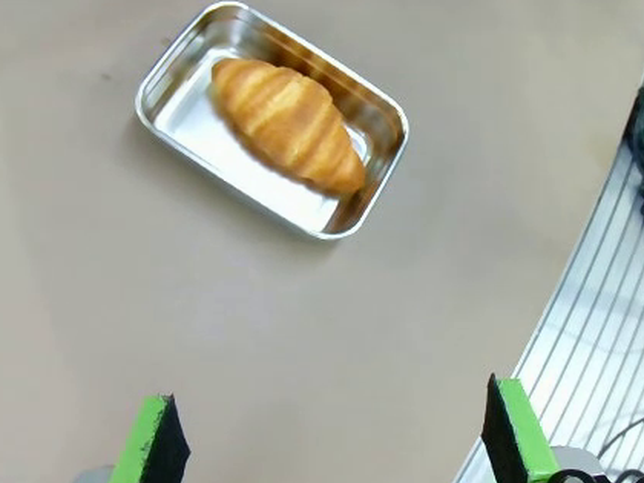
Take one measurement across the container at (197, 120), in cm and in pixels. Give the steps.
True size ≈ 20.3 cm
Opposite edges: (165, 50), (381, 188)
Size in pixels = √((381 - 165)² + (188 - 50)²) = 256 px
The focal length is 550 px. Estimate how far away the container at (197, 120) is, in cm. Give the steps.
Distance from the camera = focal length · true size / size in pixels = 550 · 20.3 / 256 = 43.6 cm
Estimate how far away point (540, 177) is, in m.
0.521
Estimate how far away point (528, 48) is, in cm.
54.8
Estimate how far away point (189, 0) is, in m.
0.442
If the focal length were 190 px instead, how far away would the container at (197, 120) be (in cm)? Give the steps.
Distance from the camera = focal length · true size / size in pixels = 190 · 20.3 / 256 = 15.1 cm
